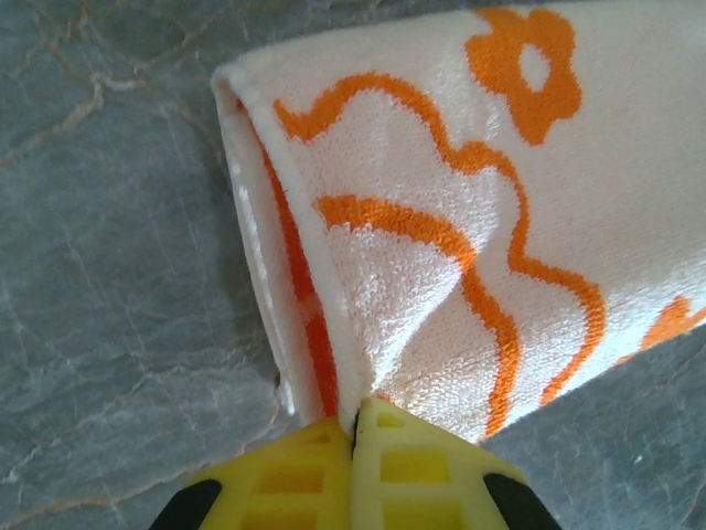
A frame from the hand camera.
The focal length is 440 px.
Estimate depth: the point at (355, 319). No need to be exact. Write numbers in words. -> nine centimetres
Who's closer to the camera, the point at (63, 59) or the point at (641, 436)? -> the point at (63, 59)
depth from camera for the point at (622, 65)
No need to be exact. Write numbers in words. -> fourteen centimetres
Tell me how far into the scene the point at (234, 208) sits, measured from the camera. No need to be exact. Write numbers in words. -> fourteen centimetres
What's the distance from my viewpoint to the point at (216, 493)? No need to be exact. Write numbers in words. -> six centimetres
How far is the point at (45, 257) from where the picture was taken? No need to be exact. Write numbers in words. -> thirteen centimetres
